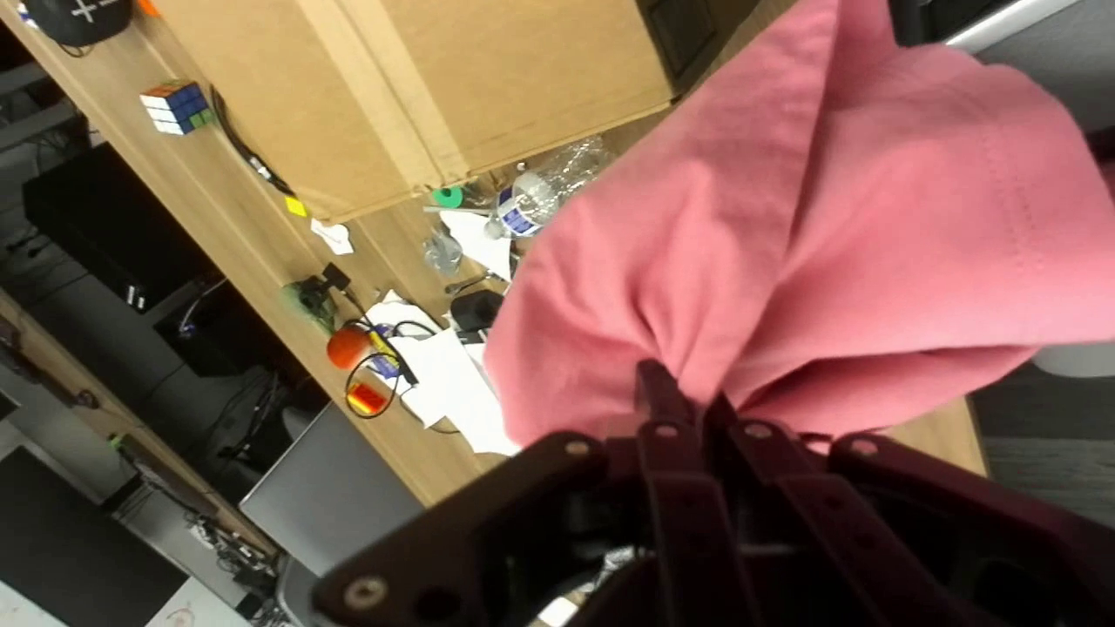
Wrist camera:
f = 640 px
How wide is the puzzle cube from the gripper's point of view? 8.0 centimetres
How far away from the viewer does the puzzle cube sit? 93.7 centimetres
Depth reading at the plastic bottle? 71.7 centimetres
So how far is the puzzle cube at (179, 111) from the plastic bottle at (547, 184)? 60.5 centimetres
